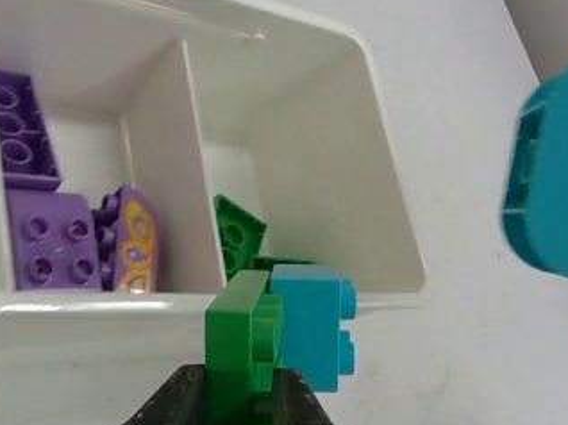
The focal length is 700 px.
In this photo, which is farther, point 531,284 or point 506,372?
point 531,284

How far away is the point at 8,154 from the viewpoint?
0.937 feet

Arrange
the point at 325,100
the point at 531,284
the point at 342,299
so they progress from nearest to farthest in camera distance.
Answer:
the point at 342,299 < the point at 325,100 < the point at 531,284

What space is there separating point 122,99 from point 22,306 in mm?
169

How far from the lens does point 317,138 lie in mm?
361

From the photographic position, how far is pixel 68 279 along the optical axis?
26.2 centimetres

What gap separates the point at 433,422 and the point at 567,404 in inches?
5.92

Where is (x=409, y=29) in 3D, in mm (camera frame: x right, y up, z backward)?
(100, 143, -578)

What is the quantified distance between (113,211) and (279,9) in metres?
0.116

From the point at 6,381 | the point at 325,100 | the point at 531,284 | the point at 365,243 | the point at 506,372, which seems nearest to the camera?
the point at 6,381

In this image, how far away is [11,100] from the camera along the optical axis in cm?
30.3

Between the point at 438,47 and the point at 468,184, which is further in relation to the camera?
the point at 438,47

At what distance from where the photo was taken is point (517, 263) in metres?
0.534

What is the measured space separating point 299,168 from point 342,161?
0.030 m

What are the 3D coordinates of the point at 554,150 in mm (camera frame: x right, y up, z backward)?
(72, 16, -190)

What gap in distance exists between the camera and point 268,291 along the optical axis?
184 millimetres

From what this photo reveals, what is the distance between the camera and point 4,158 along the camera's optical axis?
0.275m

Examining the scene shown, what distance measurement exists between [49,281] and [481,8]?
539mm

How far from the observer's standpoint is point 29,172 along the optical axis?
0.946 feet

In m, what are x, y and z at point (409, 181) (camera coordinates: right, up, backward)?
(0.087, 0.021, -0.493)

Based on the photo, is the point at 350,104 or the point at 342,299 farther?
the point at 350,104

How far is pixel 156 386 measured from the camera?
31.0 cm
